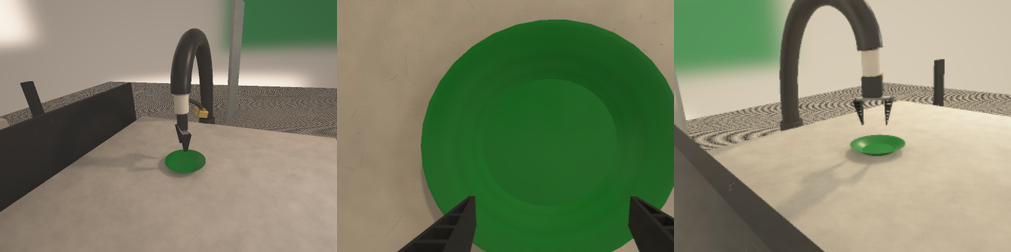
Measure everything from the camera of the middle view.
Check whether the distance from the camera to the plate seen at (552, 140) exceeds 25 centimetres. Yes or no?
no

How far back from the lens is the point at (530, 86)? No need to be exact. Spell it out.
eighteen centimetres

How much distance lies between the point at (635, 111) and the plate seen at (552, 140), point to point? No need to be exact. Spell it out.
five centimetres

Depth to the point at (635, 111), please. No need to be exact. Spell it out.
eighteen centimetres

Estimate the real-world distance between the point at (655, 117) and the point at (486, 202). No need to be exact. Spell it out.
twelve centimetres

